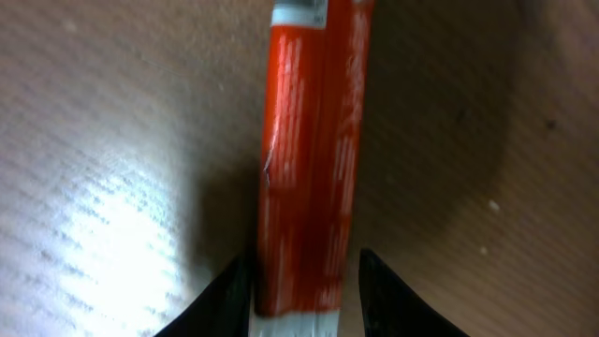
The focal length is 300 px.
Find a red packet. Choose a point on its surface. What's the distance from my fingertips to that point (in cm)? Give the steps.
Where the fingertips would meet: pixel (296, 278), depth ≈ 9.5 cm
Red packet: pixel (321, 27), depth ≈ 7.3 cm
Ahead = object depth − fingertip depth = 7.3 − 9.5 = -2.2 cm
Right of the fingertips ≈ 0.6 cm
Down from the fingertips ≈ -6.9 cm
Straight-line distance = √(ahead² + right² + down²) = √((-2.2)² + 0.6² + (-6.9)²) = 7.3 cm
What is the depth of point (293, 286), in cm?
8.6
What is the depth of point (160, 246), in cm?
9.2
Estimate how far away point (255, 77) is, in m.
0.087
